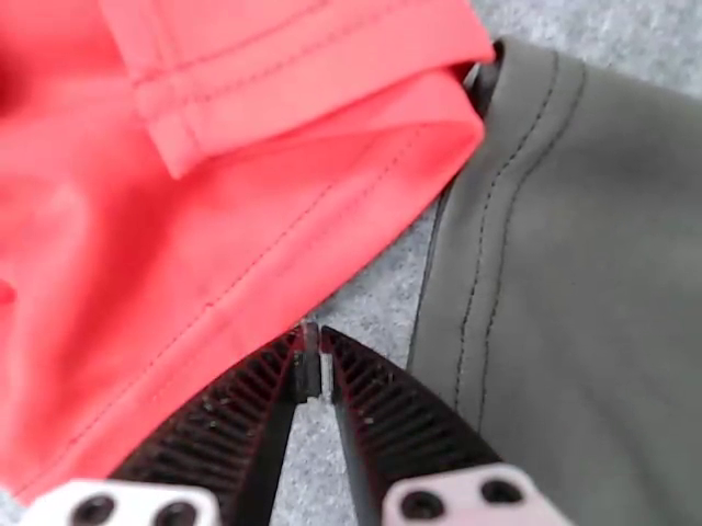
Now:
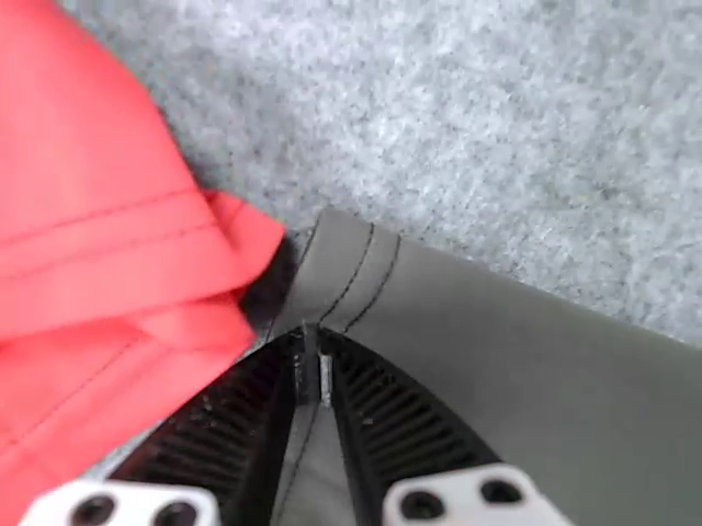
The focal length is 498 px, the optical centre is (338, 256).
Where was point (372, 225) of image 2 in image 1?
[557, 60]
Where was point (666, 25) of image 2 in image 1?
out of view
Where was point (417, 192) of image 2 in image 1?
[597, 29]
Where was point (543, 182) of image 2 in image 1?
out of view
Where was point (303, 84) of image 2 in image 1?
out of view
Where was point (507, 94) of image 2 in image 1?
out of view
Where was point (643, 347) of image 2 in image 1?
out of view
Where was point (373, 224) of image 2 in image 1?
[553, 65]
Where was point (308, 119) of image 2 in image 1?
out of view
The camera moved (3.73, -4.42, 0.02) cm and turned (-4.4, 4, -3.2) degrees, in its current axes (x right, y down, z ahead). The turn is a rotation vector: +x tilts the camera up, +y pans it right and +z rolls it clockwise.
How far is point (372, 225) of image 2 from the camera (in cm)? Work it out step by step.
Same point in image 1: (557, 60)
Lens distortion: small
Corrected for the turn = (557, 60) rotated by (4.4, -4, 3.2) degrees = (535, 33)
Parallax in y = 33 − 225 = -192 px
Pixels from centre = 33 − 256 = -223 px
Depth = (focal length × move down − pixels from centre × move ahead) ÷ parallax = (498 × (-4.42) − (-223) × 0.02) ÷ (-192) = (-2201.16 − (-4.46)) ÷ (-192) = -2196.7 ÷ (-192) = 11.4 cm
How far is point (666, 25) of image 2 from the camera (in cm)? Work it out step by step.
Same point in image 1: out of view, so can't triangulate
Depth by eye ≈ 11.1 cm
